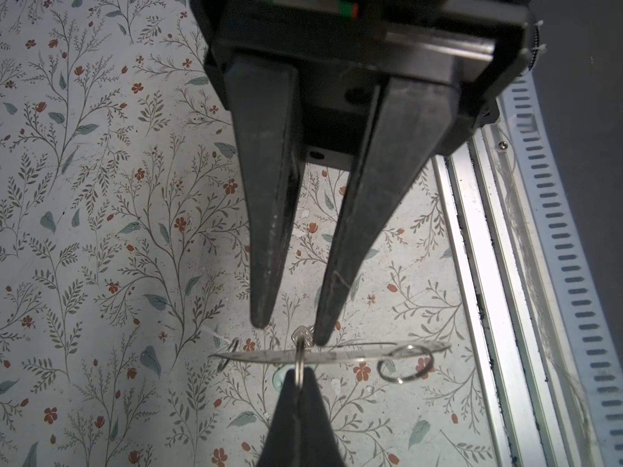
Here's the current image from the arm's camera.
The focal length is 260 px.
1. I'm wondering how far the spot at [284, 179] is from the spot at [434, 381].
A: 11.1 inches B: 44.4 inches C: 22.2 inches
A: 11.1 inches
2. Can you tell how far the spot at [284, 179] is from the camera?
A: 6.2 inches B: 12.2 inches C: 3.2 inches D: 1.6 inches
C: 3.2 inches
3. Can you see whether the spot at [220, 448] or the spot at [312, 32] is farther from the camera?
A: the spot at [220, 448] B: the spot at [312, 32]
A: the spot at [220, 448]
